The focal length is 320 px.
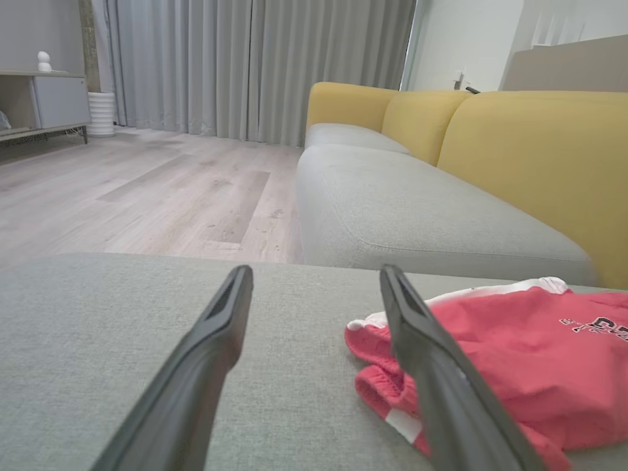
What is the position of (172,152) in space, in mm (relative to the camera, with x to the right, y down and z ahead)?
(-1084, -634, 2474)

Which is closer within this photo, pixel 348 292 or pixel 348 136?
pixel 348 292

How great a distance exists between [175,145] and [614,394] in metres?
3.05

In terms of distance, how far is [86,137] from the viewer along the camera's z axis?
2419mm

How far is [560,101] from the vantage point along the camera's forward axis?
89.9cm

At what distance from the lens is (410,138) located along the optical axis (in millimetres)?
1932

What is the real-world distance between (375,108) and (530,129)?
1.79 m

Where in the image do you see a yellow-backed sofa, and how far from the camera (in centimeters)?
(549,164), 86.1 centimeters

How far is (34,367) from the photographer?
20.2cm

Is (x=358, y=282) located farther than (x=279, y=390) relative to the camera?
Yes

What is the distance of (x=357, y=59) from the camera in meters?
3.24

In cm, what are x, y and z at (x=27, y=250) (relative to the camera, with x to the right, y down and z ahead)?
(-91.2, 4.6, 98.8)

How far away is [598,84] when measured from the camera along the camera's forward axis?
1080mm

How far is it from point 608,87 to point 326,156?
973 millimetres

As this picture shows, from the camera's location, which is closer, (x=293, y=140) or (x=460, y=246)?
(x=460, y=246)

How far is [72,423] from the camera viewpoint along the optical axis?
0.17 meters

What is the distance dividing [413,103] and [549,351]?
2.04 m

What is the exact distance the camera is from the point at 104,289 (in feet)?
0.97
